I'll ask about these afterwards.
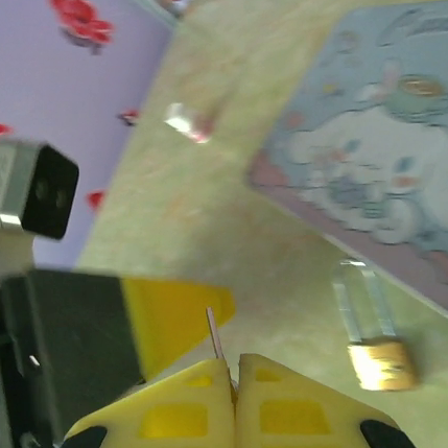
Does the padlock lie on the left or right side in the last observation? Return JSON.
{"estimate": "right"}

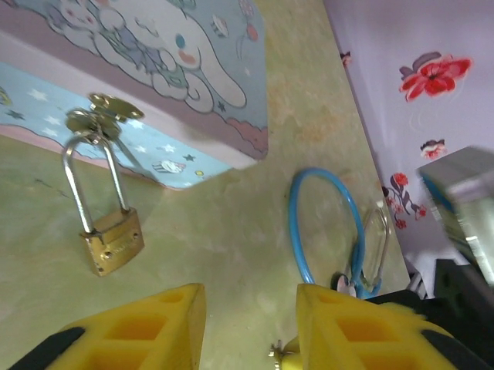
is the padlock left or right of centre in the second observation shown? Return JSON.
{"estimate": "left"}

